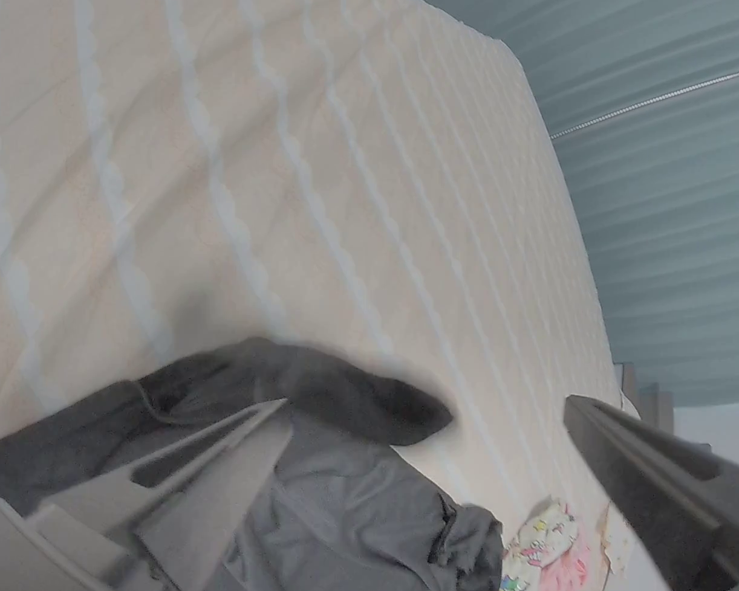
### What's the camera's distance to point (652, 303)?
45.5 inches

### How much is the distance from point (652, 303) to point (505, 419)?
54.1 inches

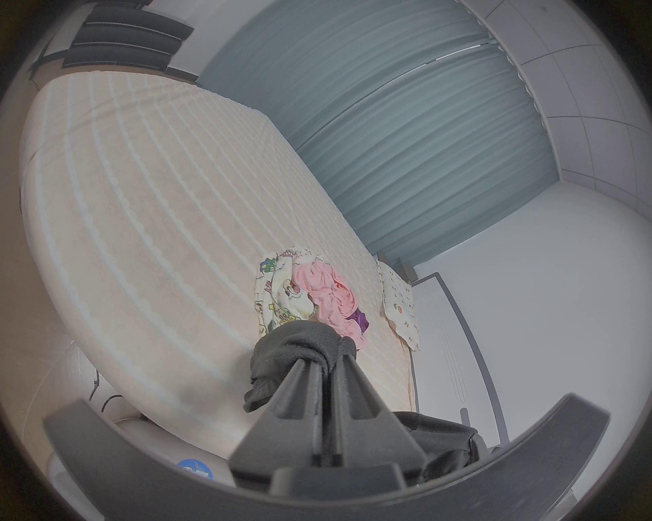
### What's the camera's distance to point (204, 276)?
11.5 inches

### How much is the distance from point (462, 121) to point (204, 276)?
81.5 inches

